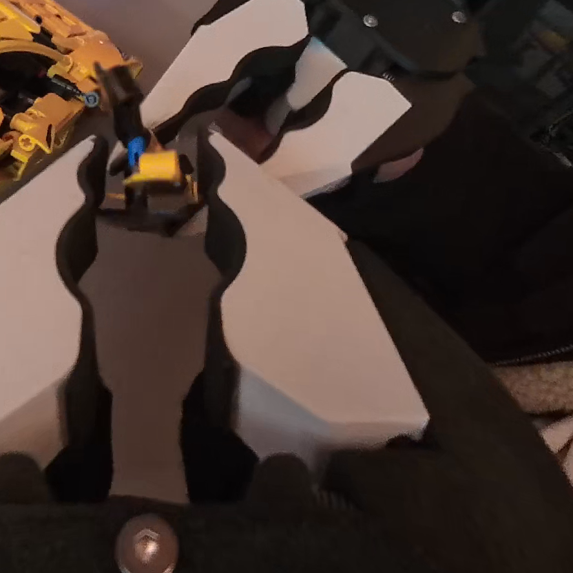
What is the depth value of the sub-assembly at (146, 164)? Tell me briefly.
Depth: 11.6 centimeters.
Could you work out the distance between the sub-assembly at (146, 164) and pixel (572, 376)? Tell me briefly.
Looks like 29.3 centimeters.
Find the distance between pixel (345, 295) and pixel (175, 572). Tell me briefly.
Somewhere around 4.8 centimeters.
